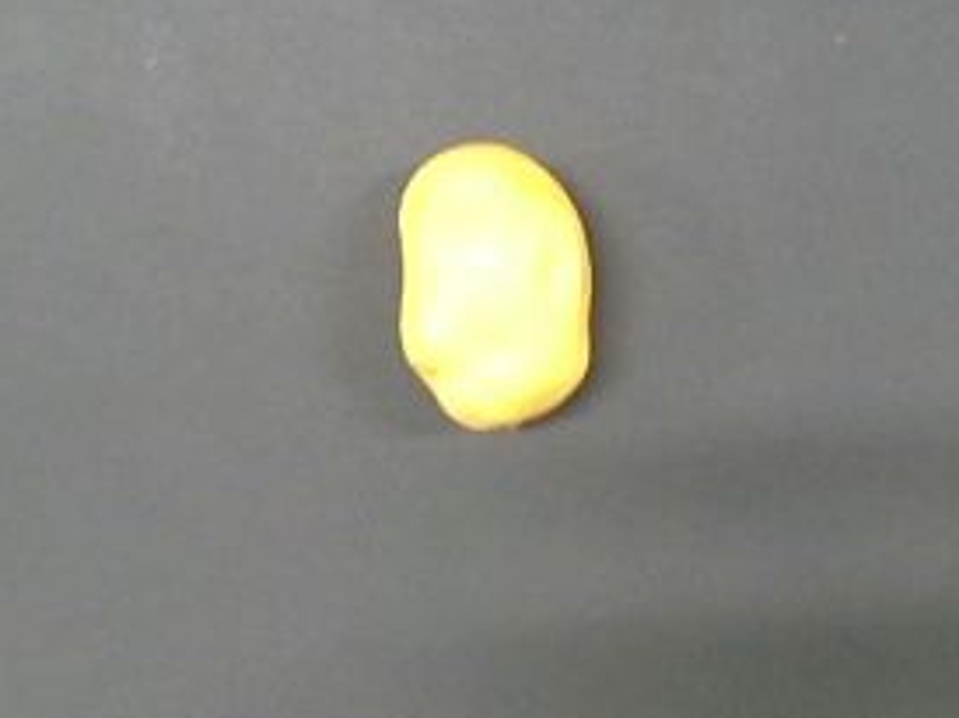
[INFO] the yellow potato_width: 0.060 meters
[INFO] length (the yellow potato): 0.092 meters
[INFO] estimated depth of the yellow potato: 0.431 meters
